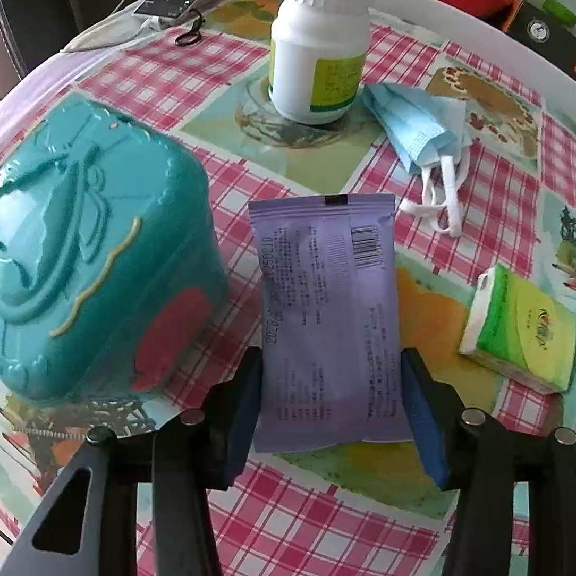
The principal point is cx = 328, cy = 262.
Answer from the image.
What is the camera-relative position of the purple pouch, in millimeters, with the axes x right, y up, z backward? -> (1, -38, -111)
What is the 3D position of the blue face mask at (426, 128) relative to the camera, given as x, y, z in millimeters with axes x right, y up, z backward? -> (52, 77, -157)
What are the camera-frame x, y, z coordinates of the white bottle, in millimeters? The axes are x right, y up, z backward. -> (-5, 123, -132)
